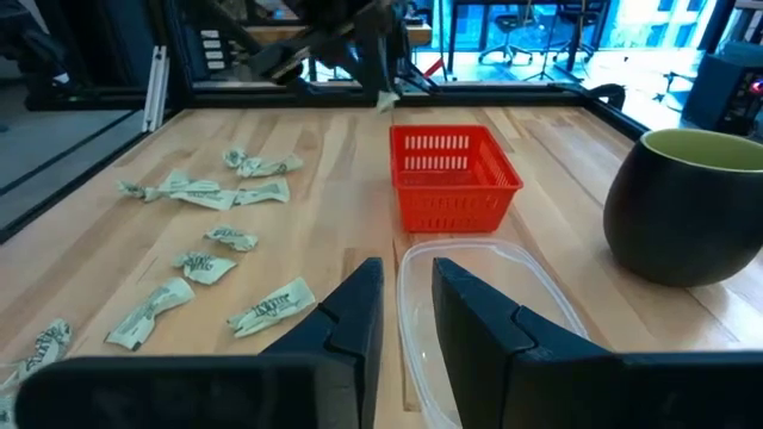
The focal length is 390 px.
the 3d offset from hand to the pale green-and-white packet at <290, 299> in hand frame
Measure in centimetres. Digits only. Use signs: + is right and up and forward.
[-7.6, -10.3, +14.7]
From the tips of the fingers, how far forward along the approach axis is the dark green cup? Measure in centimetres. Digits only.
15.1
For this image, determine the depth of the red basket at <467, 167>. Measure in centimetres. Digits only.
46.9
My fingers vs the red basket: how far apart, left to right? Measure in centimetres. Digits only. Use signs: + is right.
+9.5
Would the gripper have to move left or right to meet the dark green cup?
right
